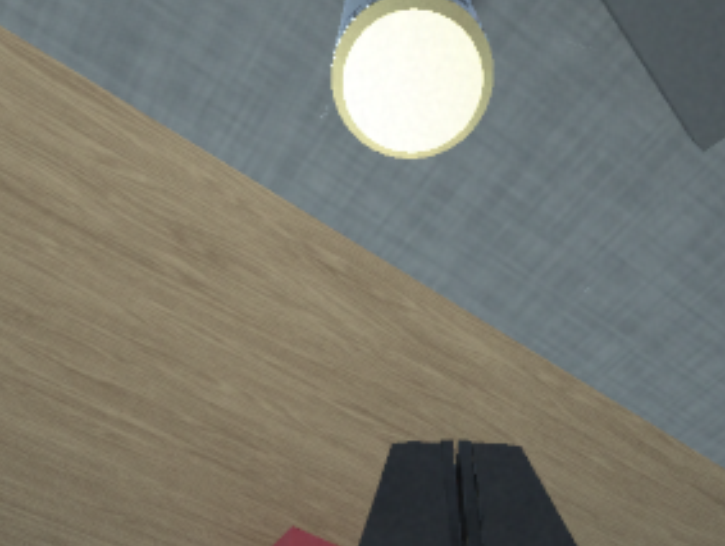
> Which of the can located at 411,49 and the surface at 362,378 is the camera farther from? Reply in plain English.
The surface at 362,378 lies farther out.
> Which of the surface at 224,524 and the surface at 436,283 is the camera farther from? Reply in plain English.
The surface at 224,524 lies farther out.
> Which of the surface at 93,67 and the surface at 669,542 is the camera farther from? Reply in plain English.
The surface at 669,542 lies farther out.
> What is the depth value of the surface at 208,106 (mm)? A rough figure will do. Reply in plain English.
It's roughly 384 millimeters from the lens.
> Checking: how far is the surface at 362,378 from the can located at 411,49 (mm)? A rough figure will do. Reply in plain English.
Approximately 1381 millimeters.
